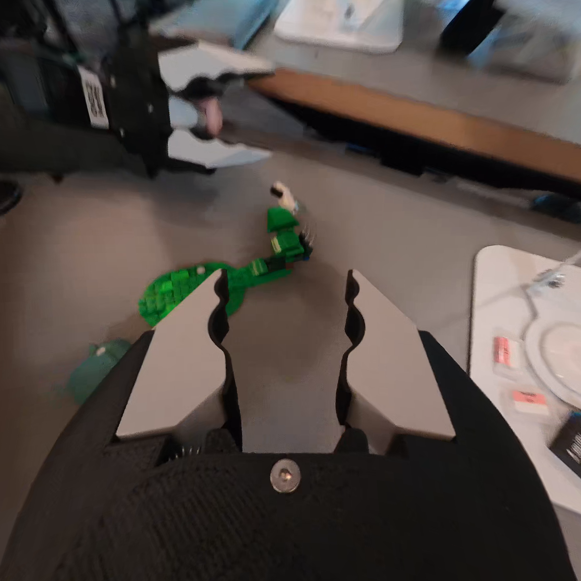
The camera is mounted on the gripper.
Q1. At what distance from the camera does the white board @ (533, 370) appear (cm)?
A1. I'd say 22.1 centimetres.

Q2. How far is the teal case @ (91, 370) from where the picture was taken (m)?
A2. Its depth is about 0.191 metres.

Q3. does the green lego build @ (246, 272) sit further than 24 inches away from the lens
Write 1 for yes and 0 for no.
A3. 0

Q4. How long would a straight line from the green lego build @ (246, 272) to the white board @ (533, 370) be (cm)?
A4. Best guess: 26.2 centimetres.

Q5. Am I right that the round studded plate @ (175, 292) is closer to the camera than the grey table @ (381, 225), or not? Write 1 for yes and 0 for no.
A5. 1

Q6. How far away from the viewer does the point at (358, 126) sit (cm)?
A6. Maybe 34.8 centimetres.

